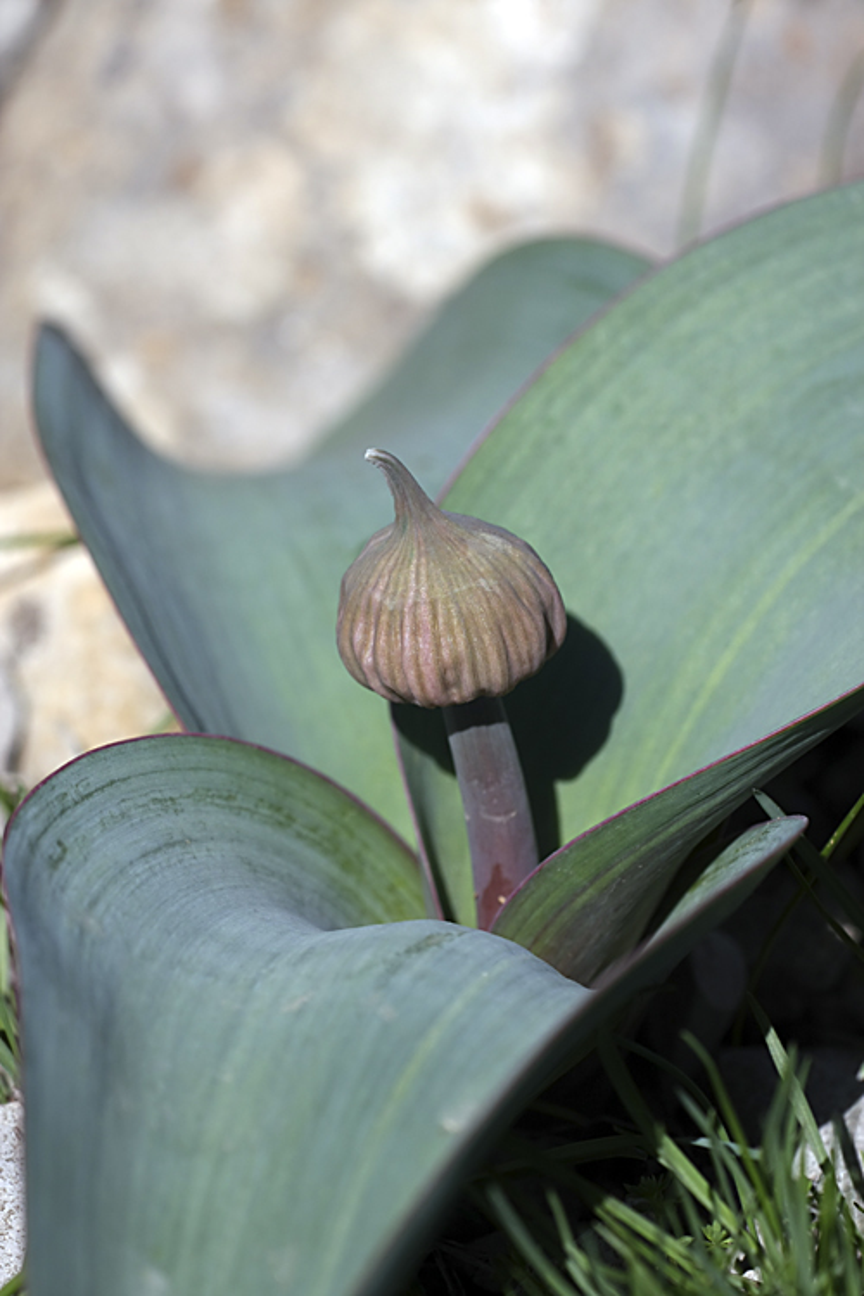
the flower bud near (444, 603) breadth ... 2.6 cm
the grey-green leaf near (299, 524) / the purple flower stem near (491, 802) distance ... 8.4 cm
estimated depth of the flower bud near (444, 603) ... 23.0 cm
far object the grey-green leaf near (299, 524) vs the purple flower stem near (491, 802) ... The grey-green leaf
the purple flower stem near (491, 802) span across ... 0.9 cm
